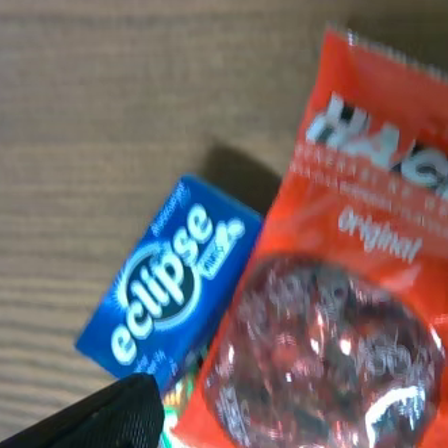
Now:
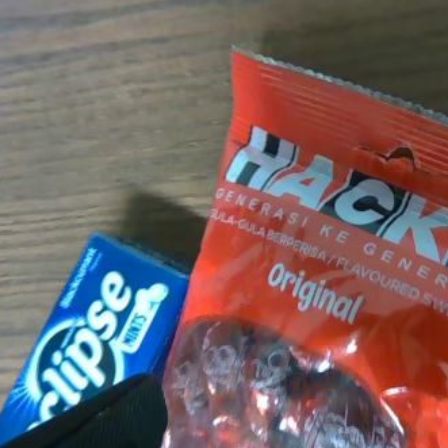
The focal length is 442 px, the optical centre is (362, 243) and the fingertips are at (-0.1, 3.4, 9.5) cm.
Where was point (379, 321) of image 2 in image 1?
[434, 262]
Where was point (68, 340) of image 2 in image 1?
[155, 260]
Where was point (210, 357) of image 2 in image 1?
[277, 288]
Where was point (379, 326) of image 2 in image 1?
[433, 266]
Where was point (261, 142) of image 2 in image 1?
[338, 110]
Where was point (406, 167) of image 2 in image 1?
out of view
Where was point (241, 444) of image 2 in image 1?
[299, 359]
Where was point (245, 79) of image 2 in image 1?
[332, 53]
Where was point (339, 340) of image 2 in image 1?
[397, 275]
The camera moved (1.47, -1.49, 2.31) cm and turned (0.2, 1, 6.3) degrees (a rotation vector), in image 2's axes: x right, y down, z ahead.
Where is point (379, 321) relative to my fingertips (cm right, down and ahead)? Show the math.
Same point in image 1: (434, 262)
Lens distortion: small
Corrected for the turn = (434, 262) rotated by (-0.2, -1, -6.3) degrees = (428, 256)
Shift in y = 256 - 321 = -65 px
Pixels from centre = 256 - 243 = 13 px
Depth = (focal length * move down - pixels from centre * move ahead) / shift = (442 * (-1.49) - 13 * 2.31) / (-65) = (-658.58 - 30.03) / (-65) = -688.61 / (-65) = 10.6 cm
Right of the camera = (x - centre x) * depth / focal length = (379 - 362) * 10.6 / 442 = 0.4 cm
Down from the camera = (y - centre y) * depth / focal length = (321 - 243) * 10.6 / 442 = 1.9 cm
Offset = (right, down, depth) - fingertips = (0.4, 1.9, 10.6) - (-0.1, 3.4, 9.5) = (0.5, -1.5, 1.1) cm
Is that point where the fingertips would close? no
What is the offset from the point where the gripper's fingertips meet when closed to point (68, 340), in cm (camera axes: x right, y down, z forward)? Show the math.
Same point in image 1: (155, 260)
Lens distortion: small
Corrected for the turn = (155, 260) rotated by (-0.2, -1, -6.3) degrees = (149, 285)
Shift in x = 149 - 68 = 81 px
Pixels from centre = 149 - 362 = -213 px
Depth = (focal length * move right - pixels from centre * move ahead) / shift = (442 * 1.47 - (-213) * 2.31) / 81 = (649.74 - (-492.03)) / 81 = 1141.77 / 81 = 14.1 cm
Right of the camera = (x - centre x) * depth / focal length = (68 - 362) * 14.1 / 442 = -9.4 cm
Down from the camera = (y - centre y) * depth / focal length = (340 - 243) * 14.1 / 442 = 3.1 cm
Offset = (right, down, depth) - fingertips = (-9.4, 3.1, 14.1) - (-0.1, 3.4, 9.5) = (-9.3, -0.3, 4.6) cm
Is that point where the fingertips would close? no
